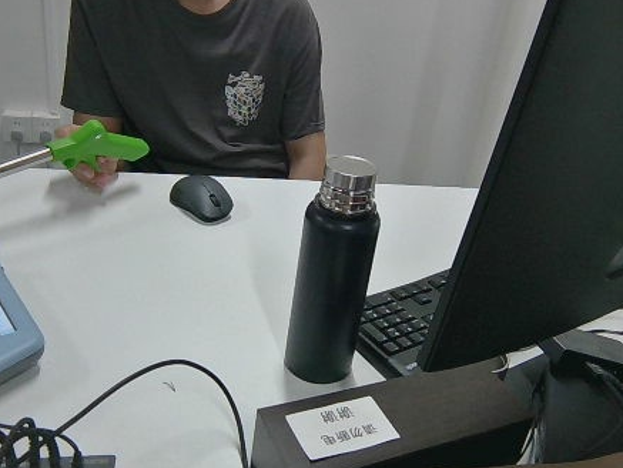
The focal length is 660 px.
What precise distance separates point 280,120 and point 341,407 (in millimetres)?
829

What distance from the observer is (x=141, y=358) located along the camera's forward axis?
660 mm

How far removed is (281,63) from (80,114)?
0.38 metres

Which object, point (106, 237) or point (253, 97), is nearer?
point (106, 237)

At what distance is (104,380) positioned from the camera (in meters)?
0.63

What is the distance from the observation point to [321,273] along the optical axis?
60.2 cm

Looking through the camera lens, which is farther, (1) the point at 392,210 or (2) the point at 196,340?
(1) the point at 392,210

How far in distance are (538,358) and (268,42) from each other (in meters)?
0.77

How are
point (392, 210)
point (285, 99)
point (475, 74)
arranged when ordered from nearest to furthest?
point (392, 210), point (285, 99), point (475, 74)

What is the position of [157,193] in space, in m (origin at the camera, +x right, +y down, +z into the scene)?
(-0.227, -0.060, 0.978)

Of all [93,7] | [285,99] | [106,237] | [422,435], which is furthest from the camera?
[285,99]

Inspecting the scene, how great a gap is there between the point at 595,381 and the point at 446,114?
5.297ft

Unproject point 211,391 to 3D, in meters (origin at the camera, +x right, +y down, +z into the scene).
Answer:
(-0.096, 0.152, 0.634)

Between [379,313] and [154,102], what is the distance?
2.211 feet

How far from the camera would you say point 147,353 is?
66.7cm

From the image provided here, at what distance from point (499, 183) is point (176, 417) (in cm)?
36.7

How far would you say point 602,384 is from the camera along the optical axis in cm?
64.4

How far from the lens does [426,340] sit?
0.48 meters

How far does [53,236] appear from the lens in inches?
32.89

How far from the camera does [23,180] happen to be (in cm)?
95.9

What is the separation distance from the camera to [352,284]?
60.9 cm

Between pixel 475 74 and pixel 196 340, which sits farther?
pixel 475 74

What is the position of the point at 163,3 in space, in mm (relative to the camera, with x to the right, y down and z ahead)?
(-259, -402, 1161)
